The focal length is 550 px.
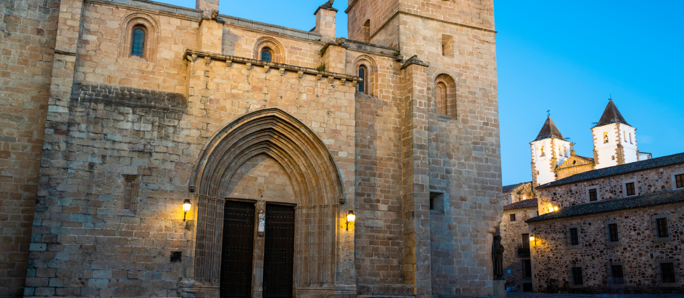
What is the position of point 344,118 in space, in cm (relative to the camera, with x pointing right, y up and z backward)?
(7, 92, -1640)

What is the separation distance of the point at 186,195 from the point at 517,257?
98.6 ft

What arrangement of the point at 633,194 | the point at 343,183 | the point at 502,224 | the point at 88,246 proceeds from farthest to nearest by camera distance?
the point at 502,224 > the point at 633,194 > the point at 343,183 > the point at 88,246

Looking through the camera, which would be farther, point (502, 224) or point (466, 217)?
point (502, 224)

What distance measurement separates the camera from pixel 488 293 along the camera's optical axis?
57.4 ft

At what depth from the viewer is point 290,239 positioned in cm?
1625

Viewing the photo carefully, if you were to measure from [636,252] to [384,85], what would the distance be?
55.8 ft

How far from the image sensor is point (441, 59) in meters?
18.7

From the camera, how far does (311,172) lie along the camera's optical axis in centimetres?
1623

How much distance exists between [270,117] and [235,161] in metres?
1.58

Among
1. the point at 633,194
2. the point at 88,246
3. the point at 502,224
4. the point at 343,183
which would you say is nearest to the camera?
the point at 88,246

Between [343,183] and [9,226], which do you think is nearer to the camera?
[9,226]

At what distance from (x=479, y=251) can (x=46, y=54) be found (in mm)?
13695

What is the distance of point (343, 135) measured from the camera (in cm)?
1625

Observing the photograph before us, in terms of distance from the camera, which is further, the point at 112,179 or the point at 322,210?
the point at 322,210

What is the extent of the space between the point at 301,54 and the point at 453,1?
19.8ft

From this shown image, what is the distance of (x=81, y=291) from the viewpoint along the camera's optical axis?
1269 centimetres

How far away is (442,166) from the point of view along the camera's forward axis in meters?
17.7

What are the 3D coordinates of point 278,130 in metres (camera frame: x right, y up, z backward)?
(-1.82, 0.53, -15.84)

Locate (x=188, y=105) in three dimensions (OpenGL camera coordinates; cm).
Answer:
(-400, 113, -1442)

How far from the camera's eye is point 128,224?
527 inches

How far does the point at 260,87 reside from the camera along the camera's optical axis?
50.8ft

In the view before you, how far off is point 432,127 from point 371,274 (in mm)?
5132
